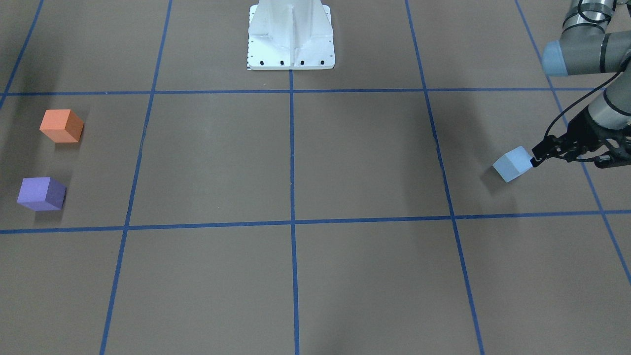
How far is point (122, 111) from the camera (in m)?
0.947
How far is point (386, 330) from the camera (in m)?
0.748
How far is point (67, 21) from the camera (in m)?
1.066
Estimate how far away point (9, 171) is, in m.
0.848
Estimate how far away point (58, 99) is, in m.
0.951
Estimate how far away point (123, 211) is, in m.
0.827
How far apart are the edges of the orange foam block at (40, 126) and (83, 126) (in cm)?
8.8
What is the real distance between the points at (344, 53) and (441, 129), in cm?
38.2
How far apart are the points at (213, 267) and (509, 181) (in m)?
0.785
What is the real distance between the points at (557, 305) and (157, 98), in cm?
114.7
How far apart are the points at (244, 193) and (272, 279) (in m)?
0.226
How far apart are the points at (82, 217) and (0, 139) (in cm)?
33.2
